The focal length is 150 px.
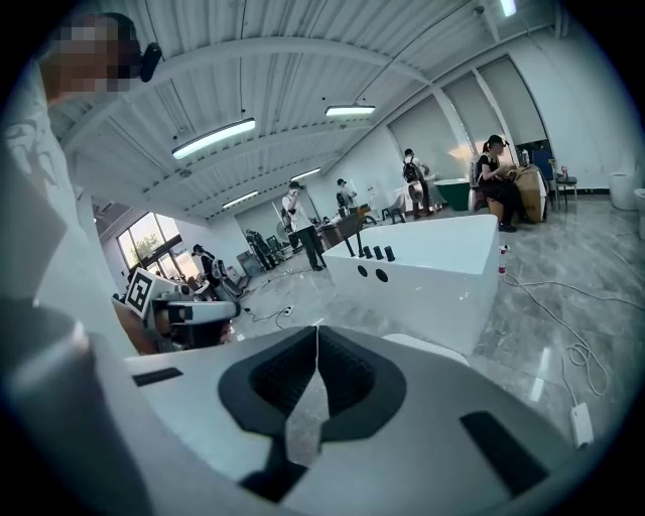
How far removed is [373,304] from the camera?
50.76 inches

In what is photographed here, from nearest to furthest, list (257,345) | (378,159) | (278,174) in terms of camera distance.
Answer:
(257,345), (378,159), (278,174)

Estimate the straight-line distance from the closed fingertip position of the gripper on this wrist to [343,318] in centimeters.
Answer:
148.0

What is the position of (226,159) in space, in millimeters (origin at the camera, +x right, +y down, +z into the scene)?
(-1755, -1739, 2291)

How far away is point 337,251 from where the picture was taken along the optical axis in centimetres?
162.8

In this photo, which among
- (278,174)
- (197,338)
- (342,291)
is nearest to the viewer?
(197,338)

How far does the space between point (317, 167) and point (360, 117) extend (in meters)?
2.212

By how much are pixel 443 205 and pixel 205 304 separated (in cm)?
442.2

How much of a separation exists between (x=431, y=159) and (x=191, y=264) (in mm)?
7558

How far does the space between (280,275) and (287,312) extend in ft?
6.777

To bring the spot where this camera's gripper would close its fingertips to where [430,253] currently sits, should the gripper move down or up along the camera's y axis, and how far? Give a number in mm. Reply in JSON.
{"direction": "up", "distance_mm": 53}

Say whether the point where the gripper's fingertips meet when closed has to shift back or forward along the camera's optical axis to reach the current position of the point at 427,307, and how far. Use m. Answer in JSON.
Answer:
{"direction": "forward", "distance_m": 0.627}

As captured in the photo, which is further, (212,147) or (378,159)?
(378,159)

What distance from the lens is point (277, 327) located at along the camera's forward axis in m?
1.780

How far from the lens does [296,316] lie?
1.820 m

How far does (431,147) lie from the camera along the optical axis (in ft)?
8.777

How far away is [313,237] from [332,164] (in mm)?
3724

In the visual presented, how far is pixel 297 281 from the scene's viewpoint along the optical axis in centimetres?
299.6

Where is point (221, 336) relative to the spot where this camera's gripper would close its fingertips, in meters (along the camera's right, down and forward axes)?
(-0.153, 0.079, 0.094)

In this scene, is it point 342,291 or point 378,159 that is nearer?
point 342,291

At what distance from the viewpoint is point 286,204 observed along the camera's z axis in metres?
2.712

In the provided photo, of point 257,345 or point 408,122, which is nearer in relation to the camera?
point 257,345

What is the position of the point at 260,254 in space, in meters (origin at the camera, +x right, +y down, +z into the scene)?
(-2.047, 0.031, 4.947)

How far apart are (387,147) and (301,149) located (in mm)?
2413

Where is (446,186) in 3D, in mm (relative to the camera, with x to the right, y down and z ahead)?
(2488, -1318, 2363)

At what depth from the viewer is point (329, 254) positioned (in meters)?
1.650

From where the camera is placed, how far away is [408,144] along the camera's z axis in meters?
3.117
